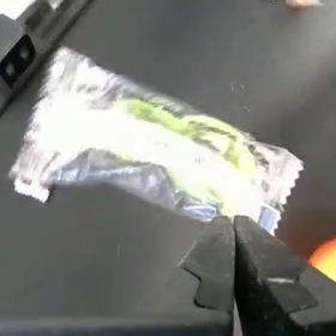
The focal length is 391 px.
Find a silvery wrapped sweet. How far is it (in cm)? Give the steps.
Pixel: (157, 153)
Edge pixels: (32, 115), (277, 223)
Size in the image = sqrt((277 - 32)^2 + (223 - 115)^2) = 268 px
True size: about 23.7 cm
Depth = focal length * true size / size in the image = 391 * 23.7 / 268 = 34.6 cm
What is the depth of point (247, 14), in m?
0.399
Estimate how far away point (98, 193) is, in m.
0.333
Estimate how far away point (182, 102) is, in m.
0.365
